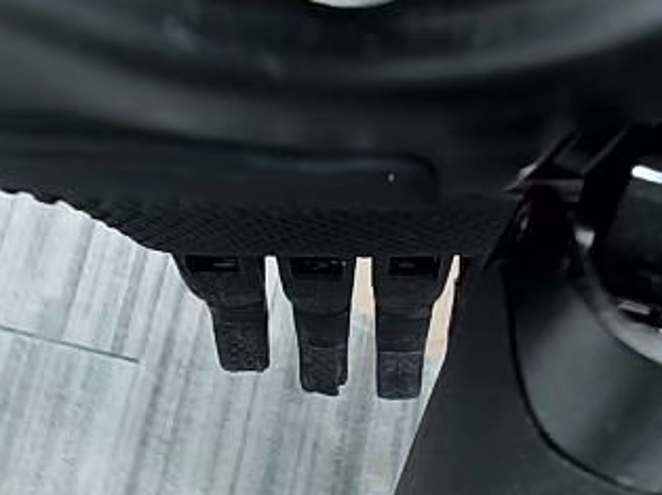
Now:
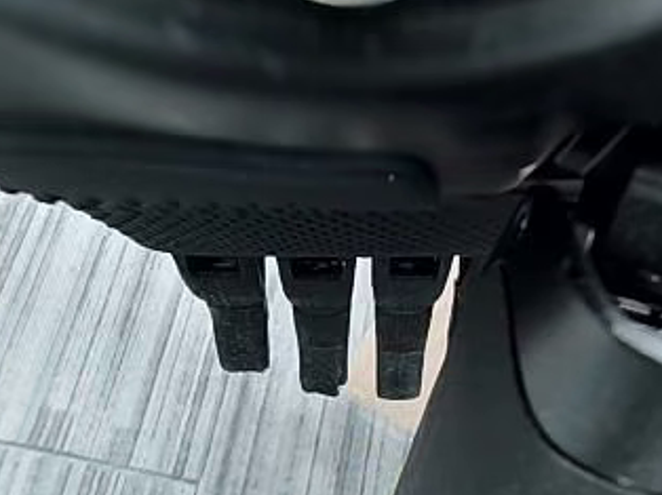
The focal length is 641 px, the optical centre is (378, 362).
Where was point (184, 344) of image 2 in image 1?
hidden
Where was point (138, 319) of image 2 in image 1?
hidden
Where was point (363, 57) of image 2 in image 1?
on the gripper
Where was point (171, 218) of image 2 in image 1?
on the gripper
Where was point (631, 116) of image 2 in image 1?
on the gripper
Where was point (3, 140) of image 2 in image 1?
on the gripper
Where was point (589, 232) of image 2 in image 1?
on the gripper
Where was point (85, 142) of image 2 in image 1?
on the gripper
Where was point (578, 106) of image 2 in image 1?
on the gripper
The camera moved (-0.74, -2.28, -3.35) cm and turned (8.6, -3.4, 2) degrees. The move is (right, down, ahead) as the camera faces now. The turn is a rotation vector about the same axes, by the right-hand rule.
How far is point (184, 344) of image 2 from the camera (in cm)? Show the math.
In image 1: hidden, so can't triangulate
Depth by eye: about 71.9 cm
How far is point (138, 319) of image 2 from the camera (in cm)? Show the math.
In image 1: hidden, so can't triangulate
Depth by eye: about 71.3 cm
